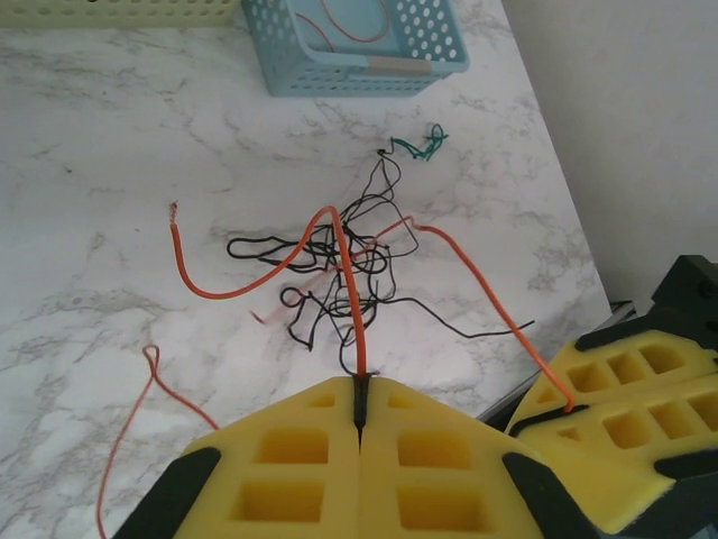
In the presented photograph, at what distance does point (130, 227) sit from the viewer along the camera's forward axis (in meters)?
0.326

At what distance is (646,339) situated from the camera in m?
0.142

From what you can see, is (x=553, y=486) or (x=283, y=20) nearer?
(x=553, y=486)

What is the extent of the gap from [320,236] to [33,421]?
10.03 inches

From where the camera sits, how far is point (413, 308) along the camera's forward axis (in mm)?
459

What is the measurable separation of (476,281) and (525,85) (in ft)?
1.159

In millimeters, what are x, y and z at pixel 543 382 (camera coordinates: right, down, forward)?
(61, 37, 143)

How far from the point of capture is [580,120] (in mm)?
703

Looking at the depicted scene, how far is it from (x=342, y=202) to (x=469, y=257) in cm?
17.9

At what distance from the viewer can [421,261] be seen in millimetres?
479

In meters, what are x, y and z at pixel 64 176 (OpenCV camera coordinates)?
(-0.208, -0.065, 0.308)

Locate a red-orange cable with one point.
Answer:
(355,303)

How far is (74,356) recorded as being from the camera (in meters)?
0.291

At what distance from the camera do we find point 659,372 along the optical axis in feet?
0.464

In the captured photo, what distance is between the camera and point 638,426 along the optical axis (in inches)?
4.90

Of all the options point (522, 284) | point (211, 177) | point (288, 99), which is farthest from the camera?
point (522, 284)

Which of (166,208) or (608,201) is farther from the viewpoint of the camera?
(608,201)

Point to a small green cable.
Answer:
(425,154)

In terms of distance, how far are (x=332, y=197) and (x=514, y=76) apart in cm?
41.1
